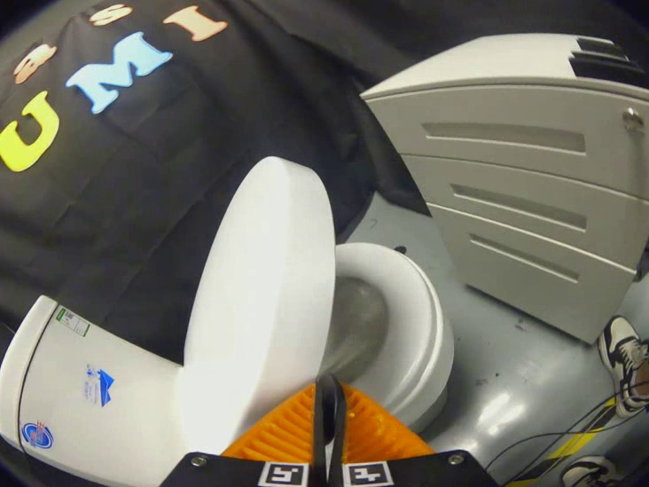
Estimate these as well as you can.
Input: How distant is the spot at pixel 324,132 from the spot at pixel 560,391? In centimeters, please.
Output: About 115 centimeters
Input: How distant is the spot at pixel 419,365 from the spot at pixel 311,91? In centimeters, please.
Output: About 105 centimeters
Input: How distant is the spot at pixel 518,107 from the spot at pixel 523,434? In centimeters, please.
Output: About 60 centimeters
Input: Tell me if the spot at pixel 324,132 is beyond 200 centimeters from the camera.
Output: Nope
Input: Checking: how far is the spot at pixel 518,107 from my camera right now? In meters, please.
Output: About 0.20 meters
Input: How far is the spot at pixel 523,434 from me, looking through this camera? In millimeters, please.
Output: About 328 millimeters
